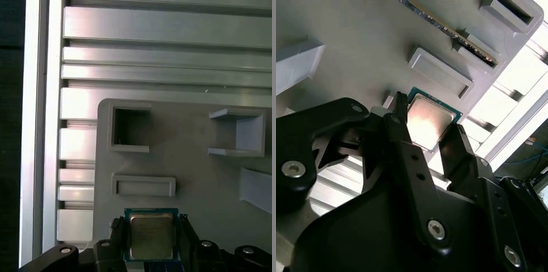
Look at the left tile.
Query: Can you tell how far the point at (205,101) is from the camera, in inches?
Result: 8.8 in
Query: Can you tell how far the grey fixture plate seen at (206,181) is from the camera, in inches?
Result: 8.5 in
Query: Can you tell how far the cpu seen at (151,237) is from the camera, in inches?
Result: 5.6 in
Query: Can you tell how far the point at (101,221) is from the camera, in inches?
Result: 8.3 in
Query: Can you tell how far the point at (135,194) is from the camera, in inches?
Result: 8.0 in
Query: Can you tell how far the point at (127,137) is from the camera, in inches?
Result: 8.4 in
